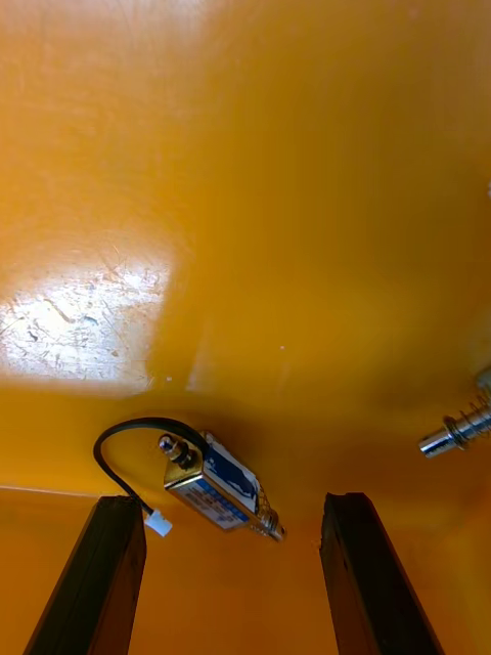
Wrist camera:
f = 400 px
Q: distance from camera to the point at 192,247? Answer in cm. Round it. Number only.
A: 8
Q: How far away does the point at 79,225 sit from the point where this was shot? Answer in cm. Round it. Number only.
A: 8
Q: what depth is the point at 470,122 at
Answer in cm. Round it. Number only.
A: 7
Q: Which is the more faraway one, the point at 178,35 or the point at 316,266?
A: point at 316,266
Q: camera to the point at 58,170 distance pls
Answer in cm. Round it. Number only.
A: 8
